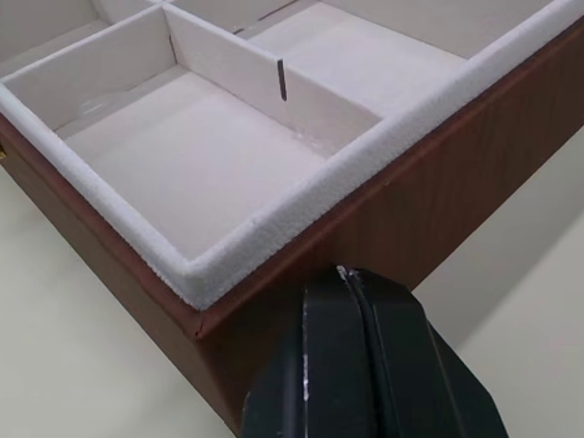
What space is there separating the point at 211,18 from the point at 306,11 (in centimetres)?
4.5

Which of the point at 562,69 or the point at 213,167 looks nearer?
the point at 562,69

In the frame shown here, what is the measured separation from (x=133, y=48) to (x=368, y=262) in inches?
5.77

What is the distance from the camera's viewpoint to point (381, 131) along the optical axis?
96mm

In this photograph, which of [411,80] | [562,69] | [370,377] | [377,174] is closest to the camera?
[370,377]

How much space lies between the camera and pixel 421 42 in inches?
8.25

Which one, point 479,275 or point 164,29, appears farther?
point 164,29

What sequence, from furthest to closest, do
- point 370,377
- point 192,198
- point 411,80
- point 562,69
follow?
point 411,80
point 192,198
point 562,69
point 370,377

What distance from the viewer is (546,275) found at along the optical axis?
0.14m

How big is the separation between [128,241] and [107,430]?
2.20 inches

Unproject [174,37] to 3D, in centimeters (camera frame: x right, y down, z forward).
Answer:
(-4.8, -7.4, 21.0)

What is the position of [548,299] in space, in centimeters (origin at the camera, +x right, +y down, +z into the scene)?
(6.9, 2.2, 13.4)

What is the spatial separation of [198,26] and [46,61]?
57mm

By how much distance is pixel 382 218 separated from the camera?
105 mm

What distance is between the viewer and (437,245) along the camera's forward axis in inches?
5.38

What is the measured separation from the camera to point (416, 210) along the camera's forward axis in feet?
0.38

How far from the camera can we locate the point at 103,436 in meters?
0.12

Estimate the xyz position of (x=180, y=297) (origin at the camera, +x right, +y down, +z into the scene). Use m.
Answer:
(-0.019, 0.013, 0.085)

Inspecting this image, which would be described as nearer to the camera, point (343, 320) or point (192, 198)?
point (343, 320)

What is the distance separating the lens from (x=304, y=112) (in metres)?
0.17

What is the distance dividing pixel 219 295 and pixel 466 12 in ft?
0.52

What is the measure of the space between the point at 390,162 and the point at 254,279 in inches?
1.46

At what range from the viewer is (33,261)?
16.3 centimetres
